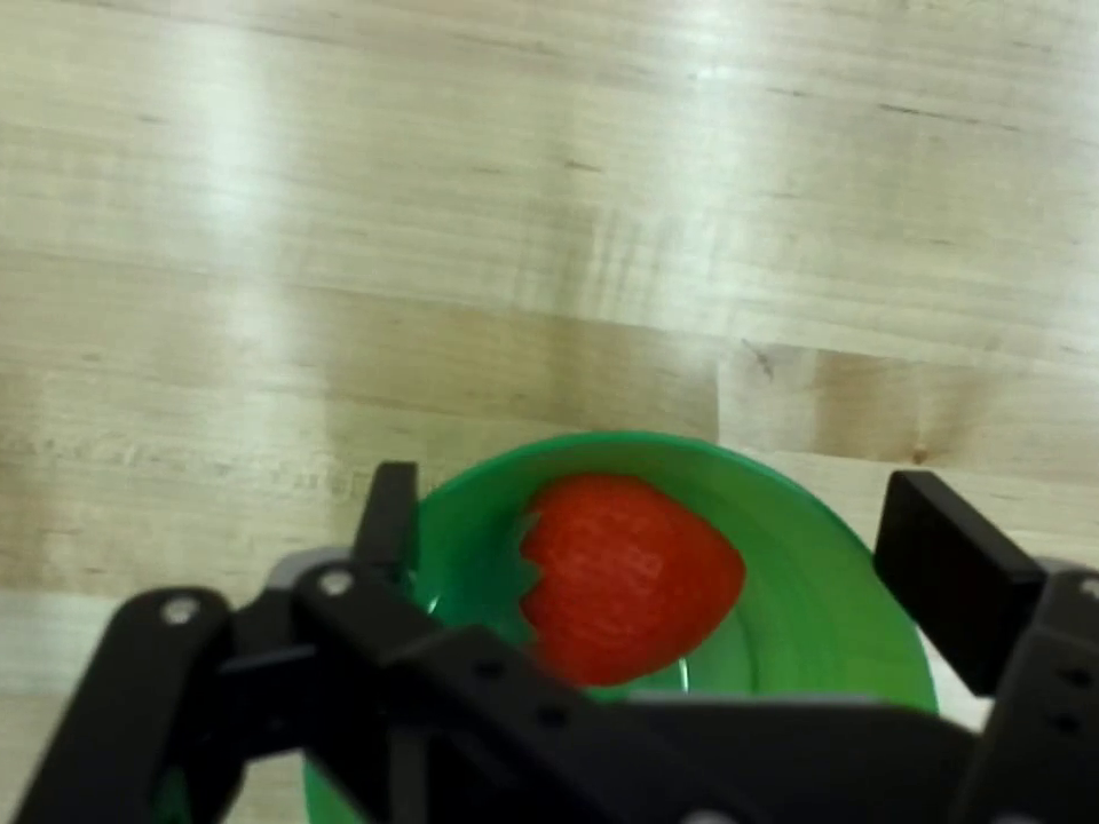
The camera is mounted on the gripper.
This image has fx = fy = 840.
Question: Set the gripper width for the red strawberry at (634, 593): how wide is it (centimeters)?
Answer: 4.8

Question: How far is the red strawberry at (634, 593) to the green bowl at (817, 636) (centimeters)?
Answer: 4.7

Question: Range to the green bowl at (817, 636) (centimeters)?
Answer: 19.2

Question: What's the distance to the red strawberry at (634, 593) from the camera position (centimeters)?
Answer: 18.0

